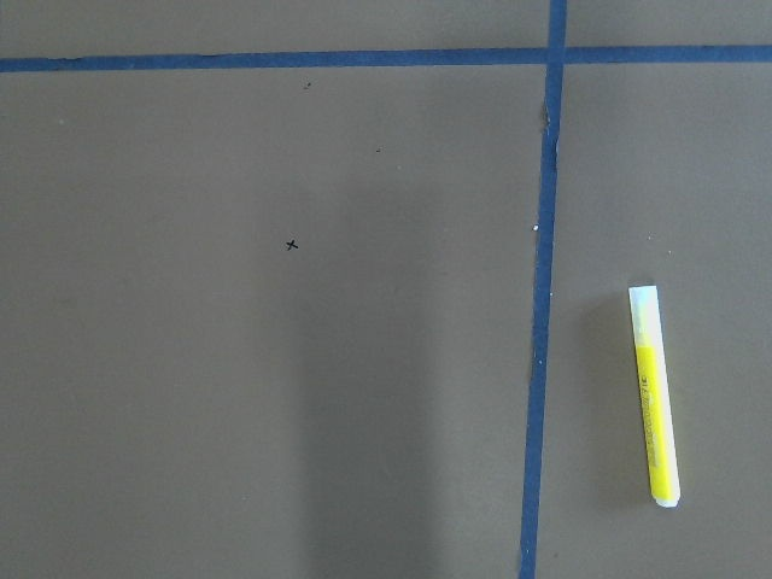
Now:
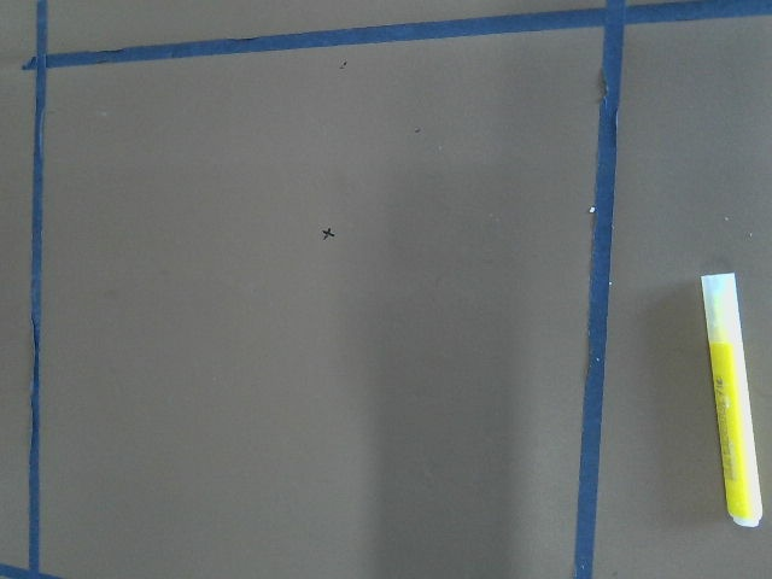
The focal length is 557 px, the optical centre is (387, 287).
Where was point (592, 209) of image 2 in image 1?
[536, 227]
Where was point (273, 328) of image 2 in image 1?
[236, 336]
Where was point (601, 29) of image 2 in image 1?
[543, 66]
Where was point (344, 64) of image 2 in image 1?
[308, 85]
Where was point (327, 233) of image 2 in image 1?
[291, 245]
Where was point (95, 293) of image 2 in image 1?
[49, 301]
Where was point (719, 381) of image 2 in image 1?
[644, 380]
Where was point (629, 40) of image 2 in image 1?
[567, 77]
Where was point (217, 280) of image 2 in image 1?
[179, 289]
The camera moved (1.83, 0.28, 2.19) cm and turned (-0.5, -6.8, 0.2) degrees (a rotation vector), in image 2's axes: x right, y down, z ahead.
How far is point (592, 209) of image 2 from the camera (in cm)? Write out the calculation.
Match in image 1: (536, 227)
Lens distortion: small
Corrected for the turn = (536, 227) rotated by (0.5, 6.8, -0.2) degrees = (609, 219)
Disparity in x = 609 - 592 = 17 px
Pixels from centre = 609 - 387 = 222 px
Depth = (focal length * move right - pixels from centre * move ahead) / disparity = (557 * 1.83 - 222 * 2.19) / 17 = (1019.31 - 486.18) / 17 = 533.13 / 17 = 31.4 cm
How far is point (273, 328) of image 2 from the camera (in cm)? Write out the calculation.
Match in image 1: (236, 336)
Lens distortion: small
Corrected for the turn = (236, 336) rotated by (0.5, 6.8, -0.2) degrees = (305, 330)
Disparity in x = 305 - 273 = 32 px
Pixels from centre = 305 - 387 = -82 px
Depth = (focal length * move right - pixels from centre * move ahead) / disparity = (557 * 1.83 - (-82) * 2.19) / 32 = (1019.31 - (-179.58)) / 32 = 1198.89 / 32 = 37.5 cm
